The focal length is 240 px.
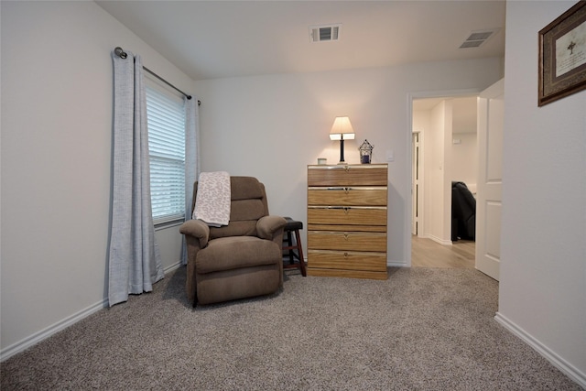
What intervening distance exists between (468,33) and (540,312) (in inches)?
89.3

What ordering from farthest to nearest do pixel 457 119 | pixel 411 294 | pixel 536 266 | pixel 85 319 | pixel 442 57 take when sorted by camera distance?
pixel 457 119
pixel 442 57
pixel 411 294
pixel 85 319
pixel 536 266

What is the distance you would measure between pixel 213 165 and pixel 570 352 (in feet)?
10.8

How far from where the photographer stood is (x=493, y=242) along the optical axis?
2.39 m

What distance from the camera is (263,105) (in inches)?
118

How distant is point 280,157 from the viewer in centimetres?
300

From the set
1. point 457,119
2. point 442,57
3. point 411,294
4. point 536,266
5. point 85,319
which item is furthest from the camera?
point 457,119

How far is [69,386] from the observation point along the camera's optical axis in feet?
3.58

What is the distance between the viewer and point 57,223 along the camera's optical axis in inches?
60.6

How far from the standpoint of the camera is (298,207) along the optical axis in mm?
2982

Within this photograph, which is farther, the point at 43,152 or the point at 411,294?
the point at 411,294

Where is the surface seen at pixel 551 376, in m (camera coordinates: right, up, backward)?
(1.22, -0.86, -1.14)

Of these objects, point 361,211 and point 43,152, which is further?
point 361,211

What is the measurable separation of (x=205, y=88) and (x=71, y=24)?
1.56m

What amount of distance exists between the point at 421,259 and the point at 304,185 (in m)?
1.75

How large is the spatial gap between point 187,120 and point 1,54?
1674mm

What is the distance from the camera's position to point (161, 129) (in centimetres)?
257

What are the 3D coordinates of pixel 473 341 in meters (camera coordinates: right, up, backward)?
(1.06, -0.85, -1.41)

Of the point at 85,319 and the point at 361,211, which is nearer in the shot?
the point at 85,319

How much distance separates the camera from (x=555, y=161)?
4.03 feet

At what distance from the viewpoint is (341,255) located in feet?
7.91

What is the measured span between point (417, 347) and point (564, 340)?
2.20ft

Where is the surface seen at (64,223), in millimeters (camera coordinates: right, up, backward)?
(-1503, -187, -1585)
